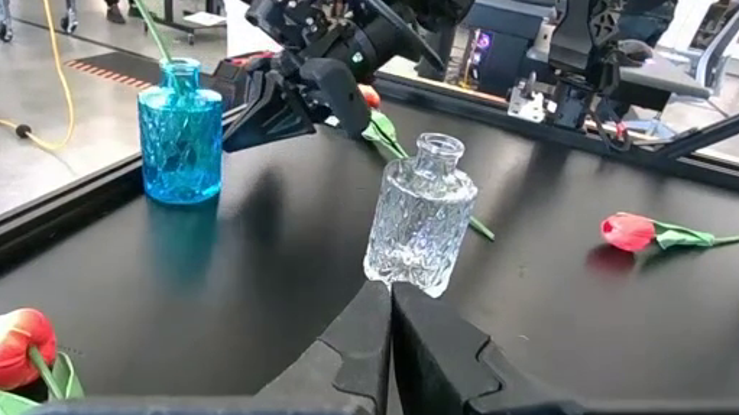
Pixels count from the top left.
1. For this image, determine the depth of the spot at 19,52.
3.142 metres
2. What's the z-distance of the spot at 638,190 from the camera?
0.582 metres
3. closer one? the spot at 402,38 / the spot at 600,143
The spot at 402,38
4. The spot at 402,38 is how far from the spot at 638,190?
0.362 metres
5. Where along the depth axis is the spot at 83,119, counting from the camera?
2.462 metres
6. Let me know the depth of the spot at 490,13.
0.983 metres
7. What's the distance to the spot at 665,80 from the camera position?
0.961 metres
